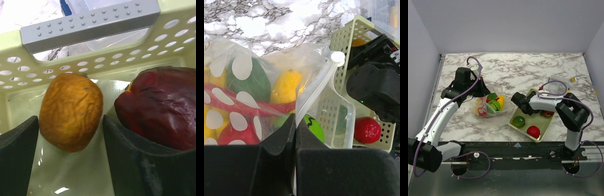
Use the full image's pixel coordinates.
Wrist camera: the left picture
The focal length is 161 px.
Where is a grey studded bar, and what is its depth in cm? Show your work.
Position in the image: (90, 22)
Edge pixels: (21, 41), (159, 9)
Size in pixels = sqrt((159 - 21)**2 + (41 - 9)**2) = 142 px
Physical size ~ 7.8 cm
Distance from the camera = focal length * physical size / size in pixels = 161 * 7.8 / 142 = 8.8 cm
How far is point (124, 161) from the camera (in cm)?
8.5
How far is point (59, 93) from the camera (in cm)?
12.7
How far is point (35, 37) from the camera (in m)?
0.090
